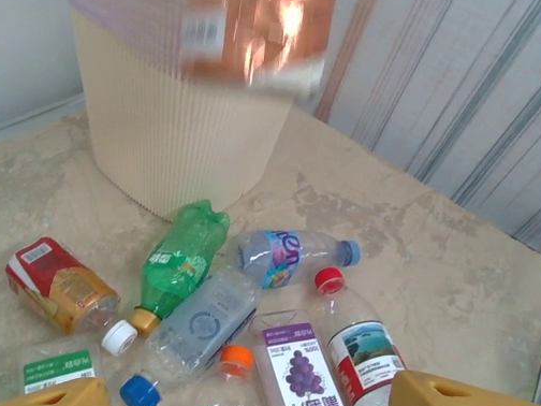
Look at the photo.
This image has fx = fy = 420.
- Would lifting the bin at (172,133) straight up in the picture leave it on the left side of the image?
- Yes.
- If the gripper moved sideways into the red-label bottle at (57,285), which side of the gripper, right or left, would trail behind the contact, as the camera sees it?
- Right.
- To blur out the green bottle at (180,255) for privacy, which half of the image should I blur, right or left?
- Left.
